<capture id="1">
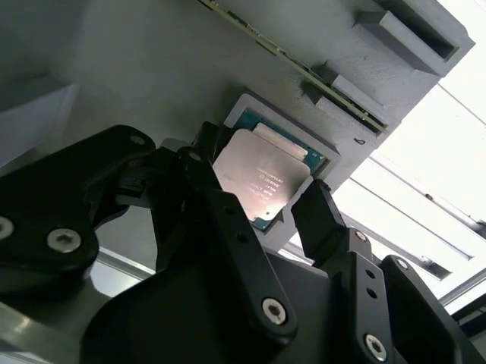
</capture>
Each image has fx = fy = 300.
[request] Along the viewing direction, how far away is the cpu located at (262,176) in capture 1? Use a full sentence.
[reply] Looking through the camera, the cpu located at (262,176) in capture 1 is about 14.8 cm away.
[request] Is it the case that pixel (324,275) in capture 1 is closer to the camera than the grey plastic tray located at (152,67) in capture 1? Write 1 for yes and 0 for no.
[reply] 1
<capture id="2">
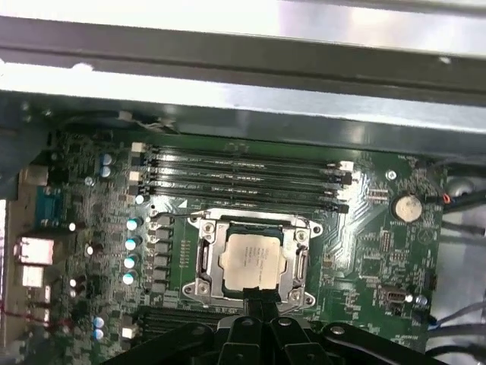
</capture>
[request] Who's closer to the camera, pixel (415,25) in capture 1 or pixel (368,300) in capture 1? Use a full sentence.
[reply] Between pixel (368,300) in capture 1 and pixel (415,25) in capture 1, the nearer to the camera turns out to be pixel (368,300) in capture 1.
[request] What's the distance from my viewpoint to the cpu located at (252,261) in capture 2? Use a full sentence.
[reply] Relative to the camera, the cpu located at (252,261) in capture 2 sits at a depth of 22.8 cm.
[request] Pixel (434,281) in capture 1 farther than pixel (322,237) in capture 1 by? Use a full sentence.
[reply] Taking pixel (322,237) in capture 1 as the reference, pixel (434,281) in capture 1 is farther away by 8.9 cm.
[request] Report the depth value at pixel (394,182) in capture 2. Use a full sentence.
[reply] Pixel (394,182) in capture 2 has a depth from the camera of 23.3 cm.
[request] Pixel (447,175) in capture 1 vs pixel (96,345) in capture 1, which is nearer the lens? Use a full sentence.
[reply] Of pixel (447,175) in capture 1 and pixel (96,345) in capture 1, the shallower in depth is pixel (96,345) in capture 1.
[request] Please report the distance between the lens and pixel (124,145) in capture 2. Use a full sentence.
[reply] The camera sees pixel (124,145) in capture 2 at a depth of 23.3 cm.
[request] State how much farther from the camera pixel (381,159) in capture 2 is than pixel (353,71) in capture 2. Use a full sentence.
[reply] Relative to pixel (353,71) in capture 2, pixel (381,159) in capture 2 is further back by 15.2 cm.
